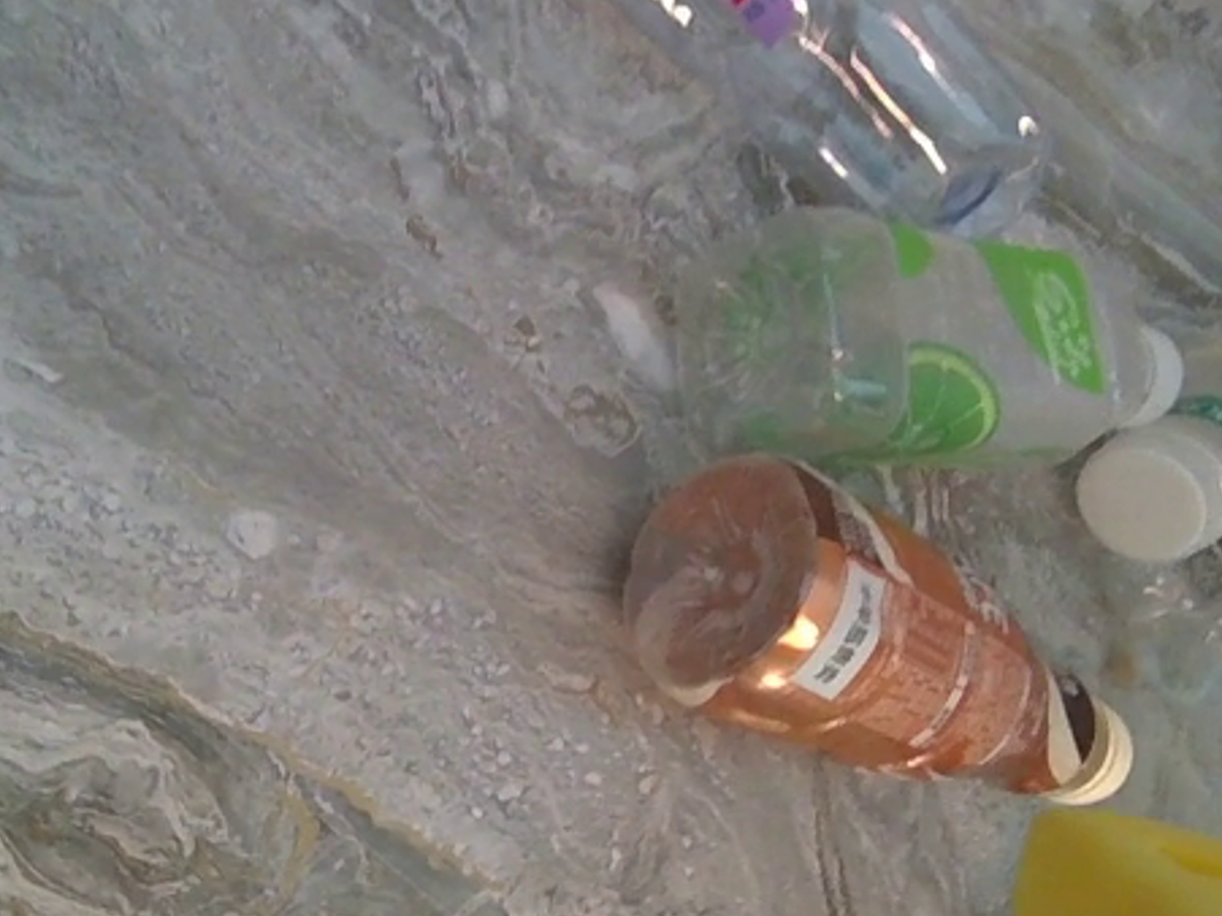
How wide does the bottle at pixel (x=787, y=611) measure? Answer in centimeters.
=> 5 cm, roughly.
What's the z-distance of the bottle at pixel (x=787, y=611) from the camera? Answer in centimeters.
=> 21 cm from the camera.
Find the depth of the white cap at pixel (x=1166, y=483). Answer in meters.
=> It's 0.31 m away.
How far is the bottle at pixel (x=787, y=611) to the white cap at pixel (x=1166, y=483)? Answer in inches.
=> 7 in
